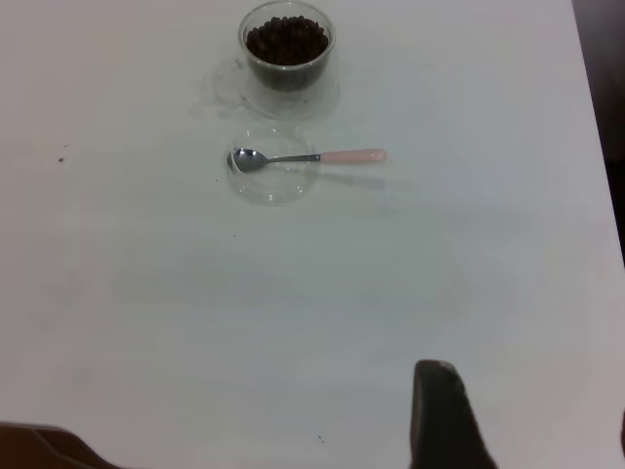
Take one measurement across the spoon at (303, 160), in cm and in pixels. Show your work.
Real span ≈ 14.8 cm
Edge pixels: (227, 160), (382, 160)
Span in the image = 382 - 227 = 155 px
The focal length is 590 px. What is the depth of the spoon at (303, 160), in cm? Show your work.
Distance from the camera = focal length * real span / span in the image = 590 * 14.8 / 155 = 56.3 cm
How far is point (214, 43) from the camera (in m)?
0.64
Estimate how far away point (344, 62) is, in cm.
62.8
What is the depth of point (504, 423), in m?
0.45
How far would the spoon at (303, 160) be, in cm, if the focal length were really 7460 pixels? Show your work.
Distance from the camera = focal length * real span / span in the image = 7460 * 14.8 / 155 = 712.3 cm
